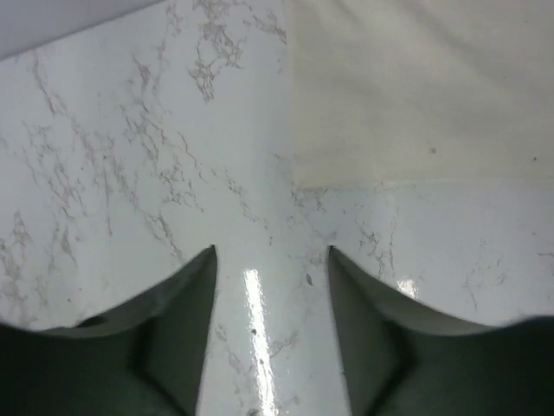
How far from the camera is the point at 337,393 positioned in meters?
0.323

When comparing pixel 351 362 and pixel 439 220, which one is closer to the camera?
pixel 351 362

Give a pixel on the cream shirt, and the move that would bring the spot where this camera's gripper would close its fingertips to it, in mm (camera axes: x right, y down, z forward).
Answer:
[415, 87], offset (134, -135, 166)

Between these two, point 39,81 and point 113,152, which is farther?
point 39,81

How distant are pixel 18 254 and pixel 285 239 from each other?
14.73 inches

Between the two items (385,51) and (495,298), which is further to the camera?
(385,51)

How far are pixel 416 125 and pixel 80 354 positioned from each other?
0.326m

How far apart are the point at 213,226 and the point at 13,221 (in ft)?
0.998

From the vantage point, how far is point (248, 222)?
0.358 m

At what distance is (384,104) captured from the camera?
323 mm

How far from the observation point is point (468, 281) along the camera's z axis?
29.5 centimetres

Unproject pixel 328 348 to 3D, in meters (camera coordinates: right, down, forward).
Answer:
(0.052, 0.136, 0.327)

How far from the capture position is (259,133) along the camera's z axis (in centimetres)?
36.0

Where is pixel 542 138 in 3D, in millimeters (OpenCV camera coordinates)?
(226, -60, 284)

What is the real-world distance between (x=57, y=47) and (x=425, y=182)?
1.614 ft

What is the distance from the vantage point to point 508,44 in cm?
29.4

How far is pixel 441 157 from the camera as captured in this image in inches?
12.06

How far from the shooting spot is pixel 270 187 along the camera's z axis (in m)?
0.353
